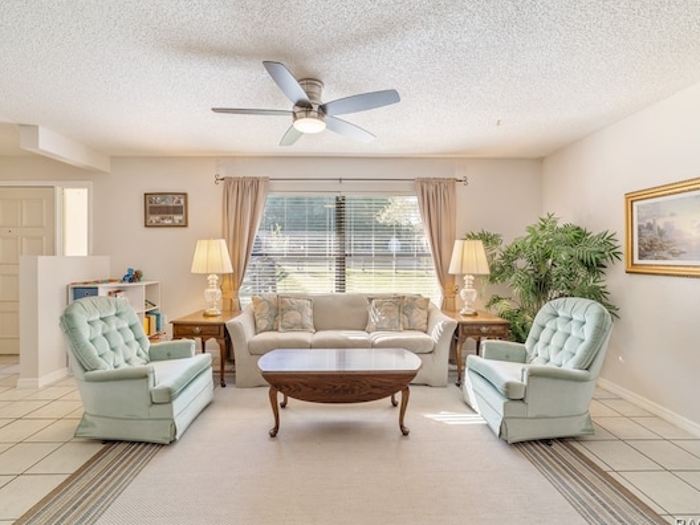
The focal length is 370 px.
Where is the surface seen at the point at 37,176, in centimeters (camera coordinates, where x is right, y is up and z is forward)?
(-403, 110, 468)

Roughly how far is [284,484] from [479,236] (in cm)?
347

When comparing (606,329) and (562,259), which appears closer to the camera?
(606,329)

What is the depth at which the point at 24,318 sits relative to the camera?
3625 millimetres

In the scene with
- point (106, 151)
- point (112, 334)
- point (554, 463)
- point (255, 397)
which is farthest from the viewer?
point (106, 151)

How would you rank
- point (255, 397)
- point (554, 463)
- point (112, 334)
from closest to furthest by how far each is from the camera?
1. point (554, 463)
2. point (112, 334)
3. point (255, 397)

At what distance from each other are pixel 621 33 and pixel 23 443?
4.65 meters

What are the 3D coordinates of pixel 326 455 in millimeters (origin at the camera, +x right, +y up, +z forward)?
(-152, -1266, 2415)

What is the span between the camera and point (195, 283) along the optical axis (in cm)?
473

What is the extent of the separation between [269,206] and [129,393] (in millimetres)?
2813

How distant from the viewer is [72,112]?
3193 millimetres

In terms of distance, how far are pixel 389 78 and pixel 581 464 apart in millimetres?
2853

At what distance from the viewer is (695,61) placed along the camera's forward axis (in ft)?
7.79

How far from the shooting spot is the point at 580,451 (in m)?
2.48

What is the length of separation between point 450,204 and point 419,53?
102 inches

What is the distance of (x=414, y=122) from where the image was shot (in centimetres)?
347

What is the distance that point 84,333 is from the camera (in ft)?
8.48

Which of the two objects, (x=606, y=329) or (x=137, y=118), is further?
(x=137, y=118)

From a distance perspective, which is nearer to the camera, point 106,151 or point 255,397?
point 255,397

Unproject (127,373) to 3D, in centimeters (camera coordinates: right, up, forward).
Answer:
(-151, -75, 249)

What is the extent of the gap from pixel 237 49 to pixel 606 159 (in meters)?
3.53

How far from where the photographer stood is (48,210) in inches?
184

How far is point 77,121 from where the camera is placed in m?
3.42
